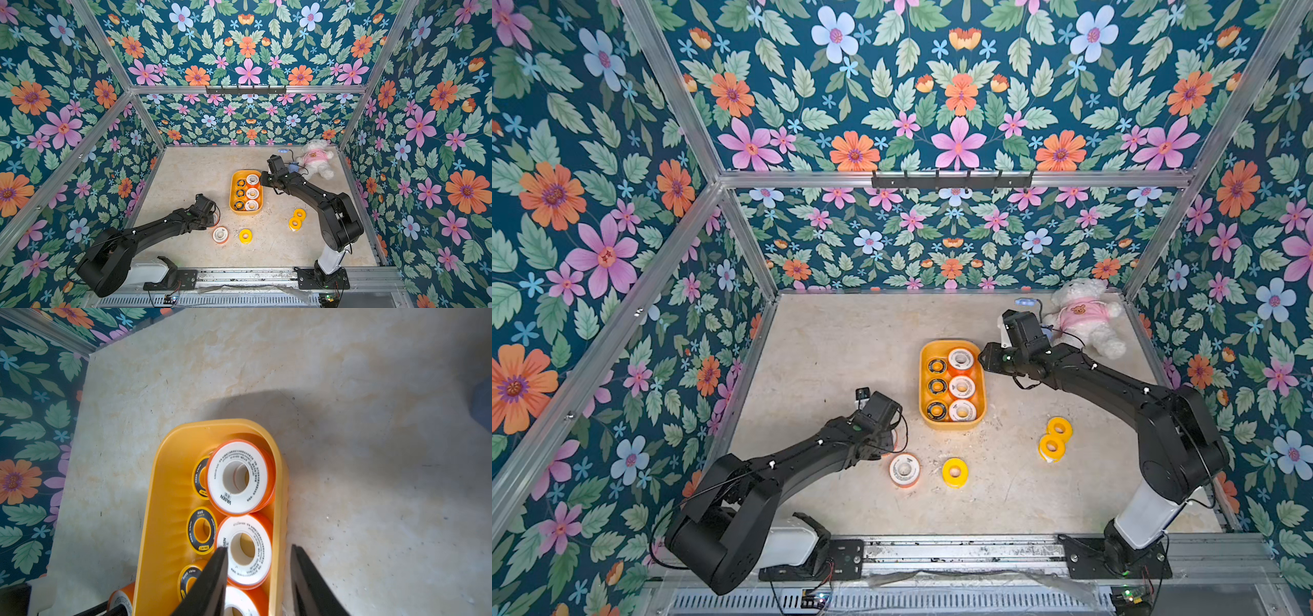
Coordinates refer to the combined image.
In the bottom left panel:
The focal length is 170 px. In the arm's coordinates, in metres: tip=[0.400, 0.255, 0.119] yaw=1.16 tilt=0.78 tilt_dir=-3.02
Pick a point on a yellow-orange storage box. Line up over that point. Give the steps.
Yellow-orange storage box: at (159, 521)
Where the gripper would land: (276, 540)
Error right in the image ≈ -0.153 m
Error up in the image ≈ 0.000 m
Image right, in the arm's axes = (cos(yaw), sin(yaw)) = (cos(1.16), sin(1.16)) = (0.399, 0.917)
Image up, in the arm's axes = (-sin(yaw), cos(yaw)) = (-0.917, 0.399)
Move = error right · image right + error up · image up = -0.153 · (0.399, 0.917) + 0.000 · (-0.917, 0.399) = (-0.061, -0.140) m
Target = tip + move = (0.400, 0.255) + (-0.061, -0.140) = (0.339, 0.115) m
Distance to move = √((-0.061)² + (-0.140)²) = 0.153 m
Lined up to begin with (within 0.02 m)? 0.153 ≥ 0.02, so no
